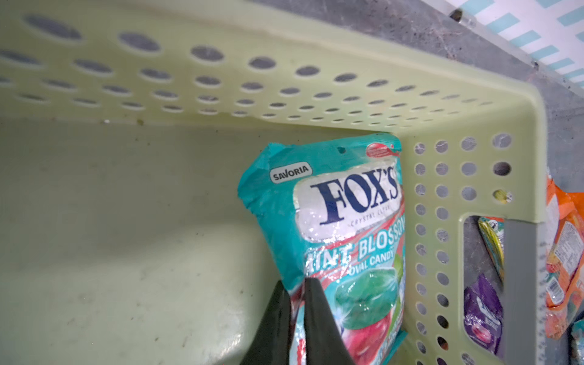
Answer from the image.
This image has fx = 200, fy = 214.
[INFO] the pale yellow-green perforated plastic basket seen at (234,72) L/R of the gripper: Left
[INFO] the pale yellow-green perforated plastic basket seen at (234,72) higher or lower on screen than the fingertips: Higher
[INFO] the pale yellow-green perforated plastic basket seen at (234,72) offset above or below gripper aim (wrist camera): Up 3.4 inches
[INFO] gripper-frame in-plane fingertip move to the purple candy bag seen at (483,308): Right 7.2 inches and down 4.3 inches
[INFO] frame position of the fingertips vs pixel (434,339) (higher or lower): Higher
